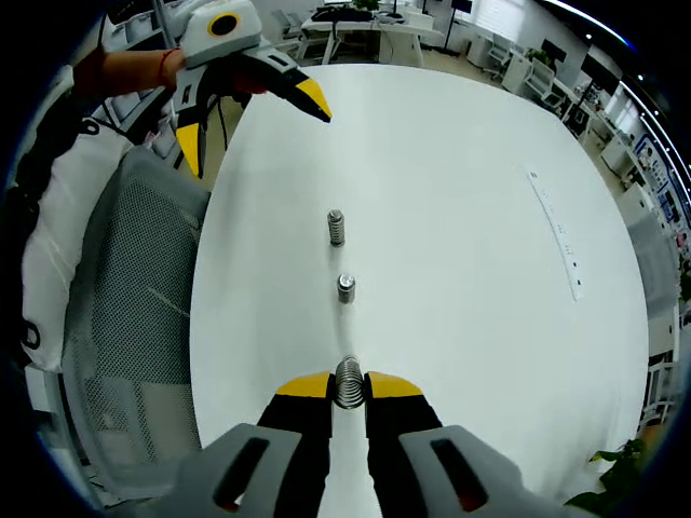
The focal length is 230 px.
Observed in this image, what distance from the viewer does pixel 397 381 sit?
0.093 m

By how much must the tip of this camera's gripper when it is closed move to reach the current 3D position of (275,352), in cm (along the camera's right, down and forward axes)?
(-8.2, 2.8, 9.4)

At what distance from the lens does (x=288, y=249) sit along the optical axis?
26.2 cm

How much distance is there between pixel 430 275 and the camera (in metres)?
0.251

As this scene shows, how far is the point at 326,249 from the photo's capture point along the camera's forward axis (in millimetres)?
261

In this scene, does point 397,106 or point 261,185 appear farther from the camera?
point 397,106

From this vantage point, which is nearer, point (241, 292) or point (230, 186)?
point (241, 292)

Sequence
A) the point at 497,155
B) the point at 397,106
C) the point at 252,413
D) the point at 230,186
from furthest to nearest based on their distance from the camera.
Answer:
the point at 397,106
the point at 497,155
the point at 230,186
the point at 252,413

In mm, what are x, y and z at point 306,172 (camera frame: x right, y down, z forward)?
(-64, -138, 306)

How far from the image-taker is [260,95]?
41.3cm

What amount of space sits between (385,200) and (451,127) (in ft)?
0.848

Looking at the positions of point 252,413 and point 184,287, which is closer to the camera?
point 252,413

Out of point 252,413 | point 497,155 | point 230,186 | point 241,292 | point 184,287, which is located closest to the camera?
point 252,413

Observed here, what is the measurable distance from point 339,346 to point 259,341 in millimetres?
87

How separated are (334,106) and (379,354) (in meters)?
0.449

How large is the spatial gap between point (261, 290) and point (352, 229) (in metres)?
0.129

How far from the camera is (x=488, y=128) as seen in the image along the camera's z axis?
37.4 cm

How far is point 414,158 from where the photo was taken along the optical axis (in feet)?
1.049

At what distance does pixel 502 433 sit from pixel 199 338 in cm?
39.4

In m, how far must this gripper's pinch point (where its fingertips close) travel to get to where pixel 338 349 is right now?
0.101

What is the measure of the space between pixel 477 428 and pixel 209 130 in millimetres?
2467

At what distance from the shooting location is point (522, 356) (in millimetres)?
212

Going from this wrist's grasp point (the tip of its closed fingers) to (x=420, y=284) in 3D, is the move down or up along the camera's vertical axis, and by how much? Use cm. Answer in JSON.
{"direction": "up", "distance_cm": 4.2}

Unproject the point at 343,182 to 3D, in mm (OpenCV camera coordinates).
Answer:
(-9, -116, 298)

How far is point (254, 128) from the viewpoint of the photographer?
354mm

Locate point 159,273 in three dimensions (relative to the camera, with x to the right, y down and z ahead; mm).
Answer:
(-259, 9, 229)

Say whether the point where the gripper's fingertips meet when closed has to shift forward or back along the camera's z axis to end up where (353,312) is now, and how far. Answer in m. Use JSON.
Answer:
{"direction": "forward", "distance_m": 0.111}
